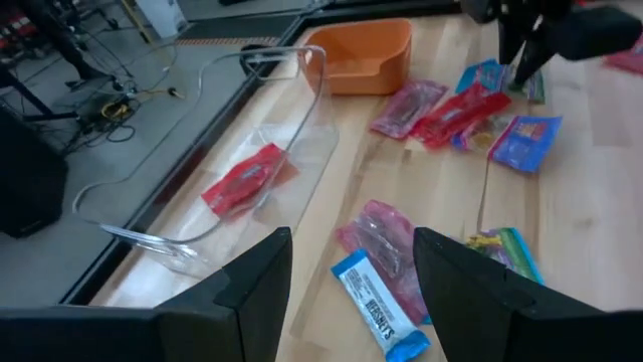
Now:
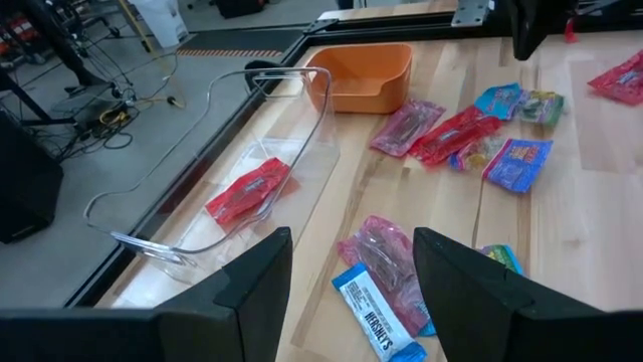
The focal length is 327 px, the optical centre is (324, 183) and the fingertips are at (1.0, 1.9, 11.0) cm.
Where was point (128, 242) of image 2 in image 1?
[119, 235]
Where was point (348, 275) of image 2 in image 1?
[347, 262]
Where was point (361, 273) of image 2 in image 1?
[361, 259]
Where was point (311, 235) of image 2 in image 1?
[310, 223]
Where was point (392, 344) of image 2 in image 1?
[394, 333]
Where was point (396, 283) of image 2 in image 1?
[398, 269]
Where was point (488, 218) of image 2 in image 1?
[494, 200]
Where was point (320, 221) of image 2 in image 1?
[319, 208]
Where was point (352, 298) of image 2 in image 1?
[352, 285]
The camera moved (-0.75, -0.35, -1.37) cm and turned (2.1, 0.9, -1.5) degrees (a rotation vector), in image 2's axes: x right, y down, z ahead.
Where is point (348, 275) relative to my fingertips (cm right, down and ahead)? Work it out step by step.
Match in image 1: (347, 262)
Lens distortion: small
Corrected for the turn = (347, 262) rotated by (-2.1, -0.9, 1.5) degrees = (340, 275)
Shift in x = 340 - 348 = -8 px, too small to triangulate
Estimated depth ~ 29.4 cm
Right of the camera = (x - centre x) * depth / focal length = (348 - 324) * 29.4 / 327 = 2.2 cm
Down from the camera = (y - centre y) * depth / focal length = (275 - 183) * 29.4 / 327 = 8.3 cm
Offset = (right, down, depth) - fingertips = (2.2, 8.3, 29.4) - (1.0, 1.9, 11.0) = (1.2, 6.4, 18.4) cm
Would closing now pinch that exact spot? no
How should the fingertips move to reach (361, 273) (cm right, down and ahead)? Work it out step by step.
Match in image 1: (361, 259)
Lens distortion: small
Corrected for the turn = (361, 259) rotated by (-2.1, -0.9, 1.5) degrees = (354, 272)
Shift in x = 354 - 361 = -7 px, too small to triangulate
Estimated depth ~ 29.0 cm
Right of the camera = (x - centre x) * depth / focal length = (361 - 324) * 29.0 / 327 = 3.3 cm
Down from the camera = (y - centre y) * depth / focal length = (273 - 183) * 29.0 / 327 = 8.0 cm
Offset = (right, down, depth) - fingertips = (3.3, 8.0, 29.0) - (1.0, 1.9, 11.0) = (2.3, 6.1, 18.0) cm
Would closing now pinch that exact spot? no
